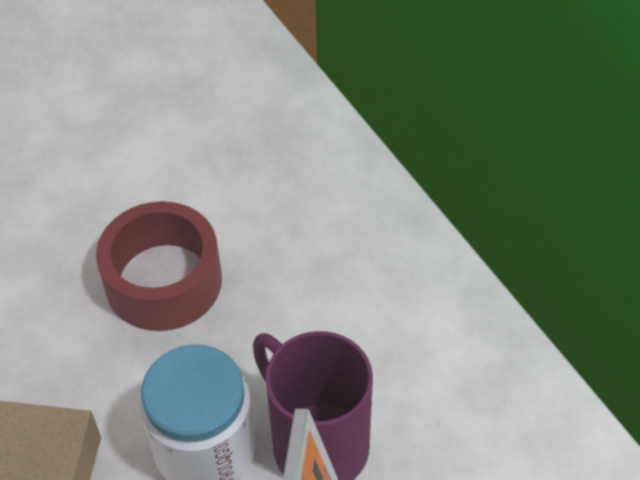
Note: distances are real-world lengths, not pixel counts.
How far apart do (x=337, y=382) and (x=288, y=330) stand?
0.094 m

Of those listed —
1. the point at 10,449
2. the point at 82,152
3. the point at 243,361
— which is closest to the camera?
the point at 10,449

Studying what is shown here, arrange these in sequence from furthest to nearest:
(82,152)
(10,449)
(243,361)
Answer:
(82,152) → (243,361) → (10,449)

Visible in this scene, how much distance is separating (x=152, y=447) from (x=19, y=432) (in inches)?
3.96

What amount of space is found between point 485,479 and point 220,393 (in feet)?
0.718

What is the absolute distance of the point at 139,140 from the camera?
3.532 feet

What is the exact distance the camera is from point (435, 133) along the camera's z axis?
1494 mm

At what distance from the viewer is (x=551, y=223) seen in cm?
132.6

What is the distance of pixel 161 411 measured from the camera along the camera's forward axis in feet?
2.621

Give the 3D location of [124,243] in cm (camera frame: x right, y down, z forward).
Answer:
(-16.6, 0.3, 97.2)

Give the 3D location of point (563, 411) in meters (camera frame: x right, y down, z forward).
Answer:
(0.192, 0.135, 0.904)

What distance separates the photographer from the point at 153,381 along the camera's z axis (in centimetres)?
81.3

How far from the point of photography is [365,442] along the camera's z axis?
844 mm

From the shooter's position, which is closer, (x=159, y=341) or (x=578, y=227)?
(x=159, y=341)

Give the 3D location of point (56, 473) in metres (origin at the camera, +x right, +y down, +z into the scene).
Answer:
(-0.190, 0.169, 0.829)

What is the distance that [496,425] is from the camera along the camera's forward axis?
89.8 cm

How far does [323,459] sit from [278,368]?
0.461ft

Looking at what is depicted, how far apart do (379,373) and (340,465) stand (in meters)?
0.111

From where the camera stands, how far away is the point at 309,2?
219.9cm

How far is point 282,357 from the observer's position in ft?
2.700

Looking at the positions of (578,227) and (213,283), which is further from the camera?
(578,227)

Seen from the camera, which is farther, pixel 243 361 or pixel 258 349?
pixel 243 361

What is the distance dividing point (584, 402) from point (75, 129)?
0.529 metres
